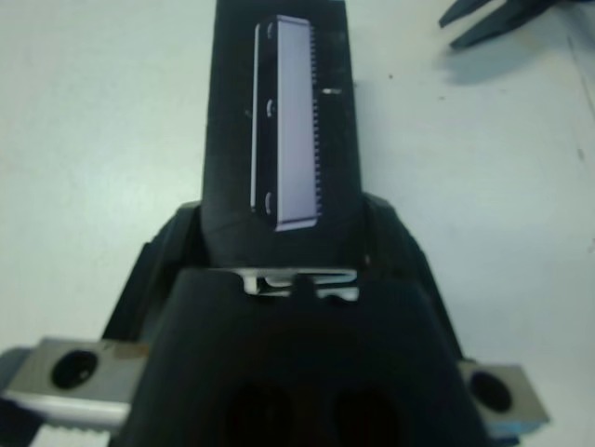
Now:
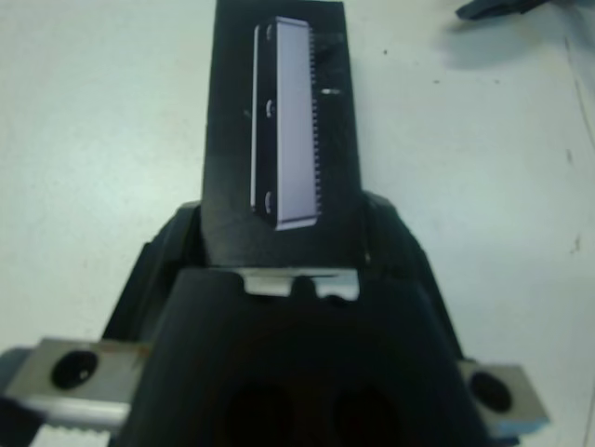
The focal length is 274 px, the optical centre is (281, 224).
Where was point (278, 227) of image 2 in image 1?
moved
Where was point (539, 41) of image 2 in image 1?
[541, 46]
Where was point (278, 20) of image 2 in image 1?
moved
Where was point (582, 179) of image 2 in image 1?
out of view
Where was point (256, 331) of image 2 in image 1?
on the gripper
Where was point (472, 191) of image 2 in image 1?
[484, 197]
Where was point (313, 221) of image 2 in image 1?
moved
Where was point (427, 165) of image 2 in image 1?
[437, 177]
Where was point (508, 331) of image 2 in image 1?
[532, 327]
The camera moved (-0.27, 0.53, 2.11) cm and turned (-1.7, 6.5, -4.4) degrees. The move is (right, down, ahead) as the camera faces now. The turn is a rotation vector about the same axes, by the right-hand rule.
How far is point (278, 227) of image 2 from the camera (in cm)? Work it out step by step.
In image 1: it moved, so can't triangulate
Depth: about 9.1 cm
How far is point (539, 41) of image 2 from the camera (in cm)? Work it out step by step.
In image 1: (541, 46)
Lens distortion: too large to triangulate
Depth: about 15.1 cm
